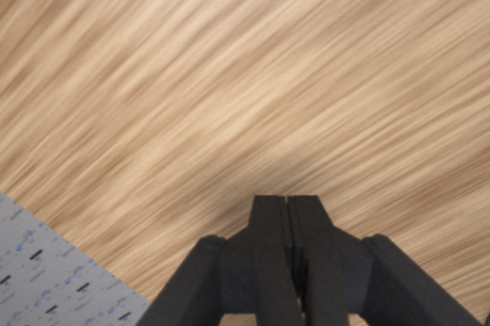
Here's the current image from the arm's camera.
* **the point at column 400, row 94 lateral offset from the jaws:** 0.060 meters to the right
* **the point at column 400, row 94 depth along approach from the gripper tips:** 0.061 meters
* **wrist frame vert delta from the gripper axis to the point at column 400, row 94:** 0.032 meters up
